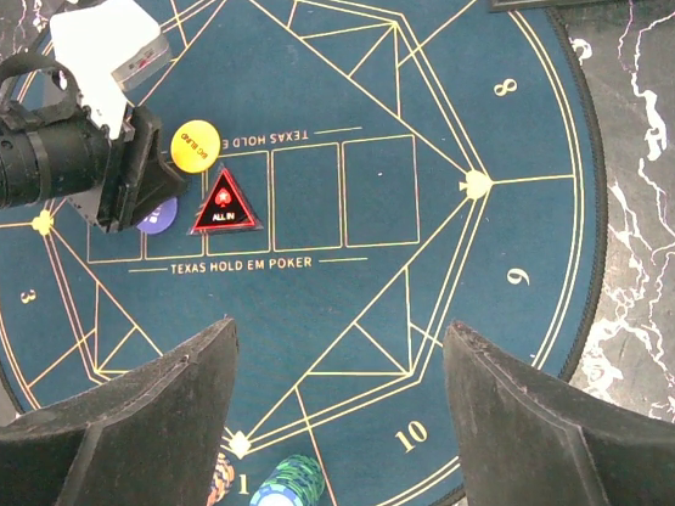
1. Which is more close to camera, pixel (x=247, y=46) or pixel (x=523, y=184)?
pixel (x=523, y=184)
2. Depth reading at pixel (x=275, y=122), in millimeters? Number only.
422
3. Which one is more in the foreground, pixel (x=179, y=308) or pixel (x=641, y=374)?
pixel (x=641, y=374)
